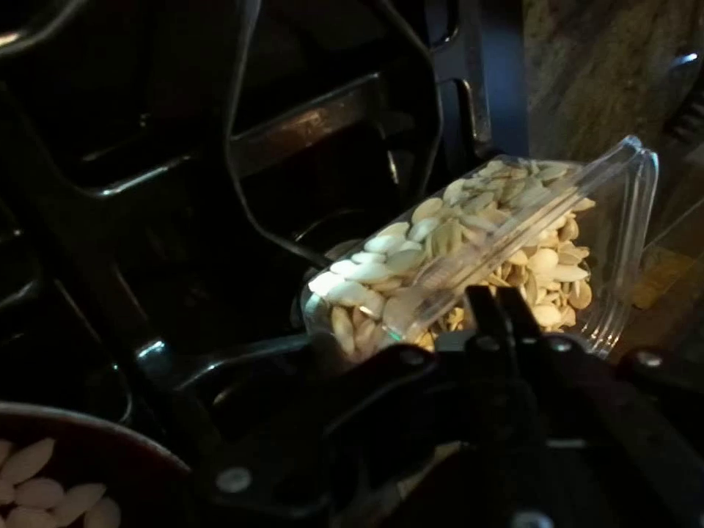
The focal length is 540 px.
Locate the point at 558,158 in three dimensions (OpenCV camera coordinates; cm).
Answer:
(16.2, -8.2, 41.1)

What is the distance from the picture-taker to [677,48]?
46.1 cm

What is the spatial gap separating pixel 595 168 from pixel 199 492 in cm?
20.2

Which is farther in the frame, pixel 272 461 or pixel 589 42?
pixel 589 42

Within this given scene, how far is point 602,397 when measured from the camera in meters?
0.096

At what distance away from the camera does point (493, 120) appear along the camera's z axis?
351 mm

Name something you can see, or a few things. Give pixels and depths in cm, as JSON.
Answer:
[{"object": "container", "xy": [641, 186], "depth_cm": 23.2}]

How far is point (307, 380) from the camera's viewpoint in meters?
0.332

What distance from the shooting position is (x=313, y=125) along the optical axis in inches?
9.57

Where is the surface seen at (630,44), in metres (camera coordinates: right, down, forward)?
(0.222, -0.176, 0.416)

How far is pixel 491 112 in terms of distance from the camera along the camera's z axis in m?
0.347

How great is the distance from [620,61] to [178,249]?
37.0 cm

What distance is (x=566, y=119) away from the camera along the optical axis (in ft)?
1.312

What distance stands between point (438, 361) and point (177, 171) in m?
0.138

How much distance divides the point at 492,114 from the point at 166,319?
23.7cm

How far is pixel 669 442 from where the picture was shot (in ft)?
0.272

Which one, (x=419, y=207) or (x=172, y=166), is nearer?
(x=172, y=166)

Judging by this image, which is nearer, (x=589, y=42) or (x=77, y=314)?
(x=77, y=314)
